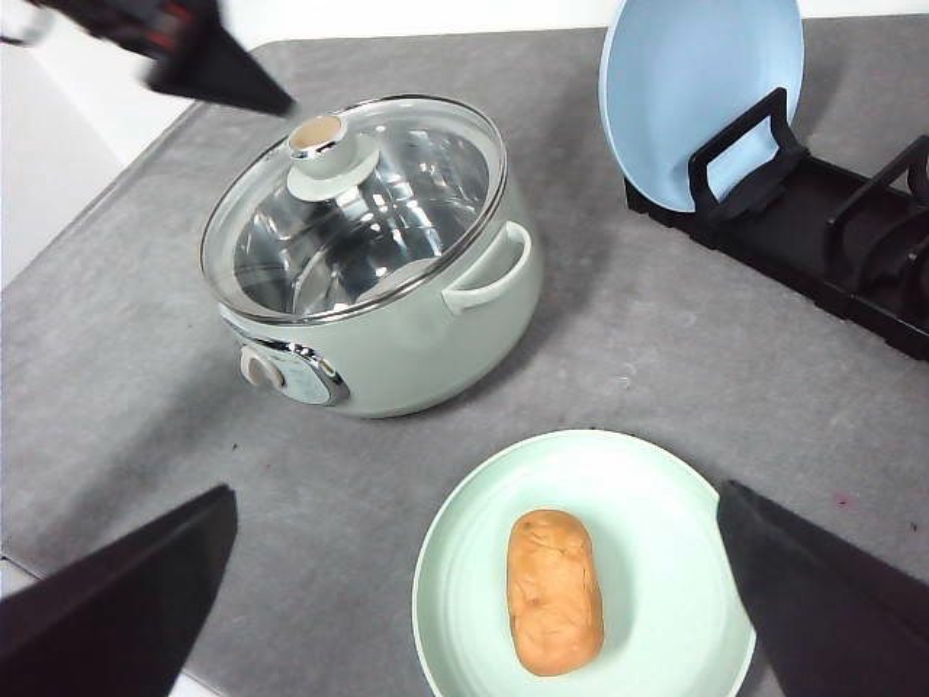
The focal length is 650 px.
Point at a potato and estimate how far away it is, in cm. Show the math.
Pixel: (555, 590)
Opposite edges: (507, 598), (598, 584)
Size in pixels = √((598 - 507)² + (598 - 584)²) = 92 px
True size ≈ 5.1 cm
Depth = focal length · true size / size in pixels = 650 · 5.1 / 92 = 36.0 cm
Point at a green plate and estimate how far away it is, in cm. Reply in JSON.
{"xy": [465, 583], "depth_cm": 41.9}
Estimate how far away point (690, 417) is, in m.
0.454
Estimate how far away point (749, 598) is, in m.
0.102
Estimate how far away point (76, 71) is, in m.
1.385
